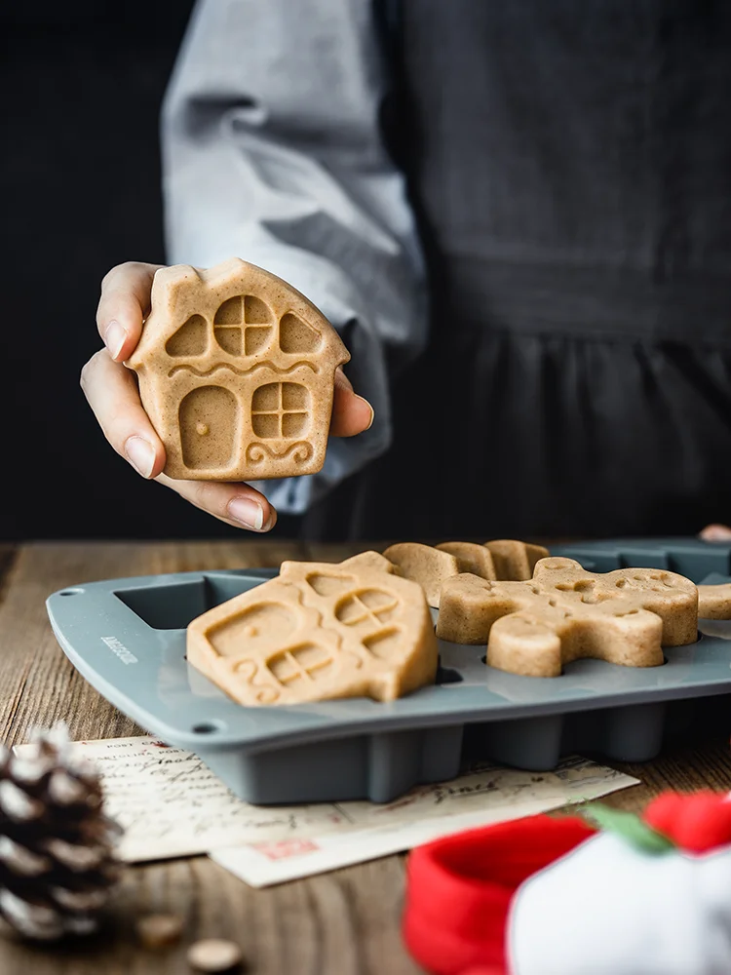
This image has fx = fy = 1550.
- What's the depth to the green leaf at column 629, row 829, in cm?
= 38.9
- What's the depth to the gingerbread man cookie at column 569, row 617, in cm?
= 50.7
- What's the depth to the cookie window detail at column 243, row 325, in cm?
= 53.4
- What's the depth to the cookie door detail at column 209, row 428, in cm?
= 54.6
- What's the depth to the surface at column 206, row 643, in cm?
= 48.4
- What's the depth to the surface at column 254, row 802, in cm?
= 46.8
